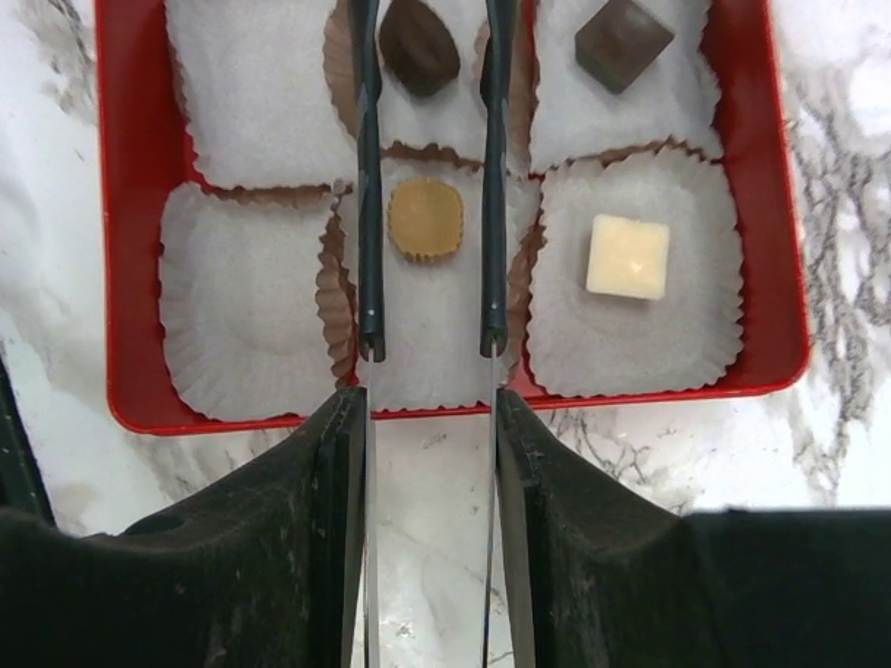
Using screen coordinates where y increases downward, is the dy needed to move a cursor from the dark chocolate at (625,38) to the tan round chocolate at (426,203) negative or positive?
Positive
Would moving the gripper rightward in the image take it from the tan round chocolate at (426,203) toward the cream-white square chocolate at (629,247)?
Yes
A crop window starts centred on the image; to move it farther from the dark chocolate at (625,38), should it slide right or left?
Left
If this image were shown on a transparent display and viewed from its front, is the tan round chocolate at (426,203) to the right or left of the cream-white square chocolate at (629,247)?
Left
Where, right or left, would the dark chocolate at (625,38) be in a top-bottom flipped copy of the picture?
Right
